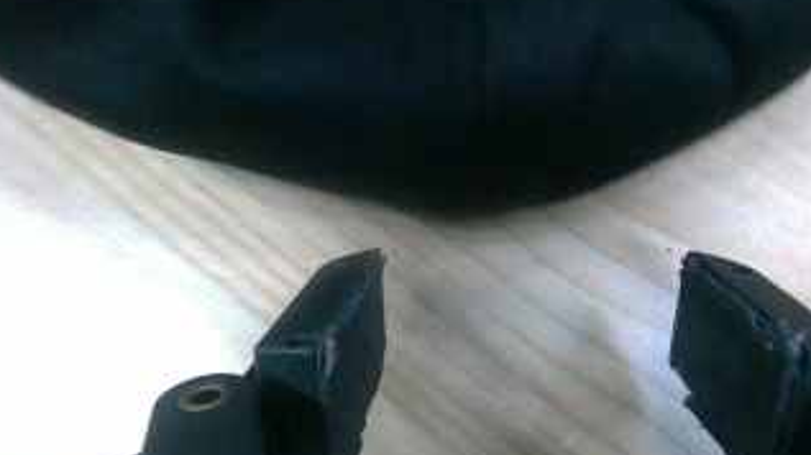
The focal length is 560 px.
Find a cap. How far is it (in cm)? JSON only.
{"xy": [423, 67], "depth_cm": 8.8}
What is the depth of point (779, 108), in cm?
15.0
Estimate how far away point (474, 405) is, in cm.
12.4
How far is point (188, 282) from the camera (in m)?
0.127
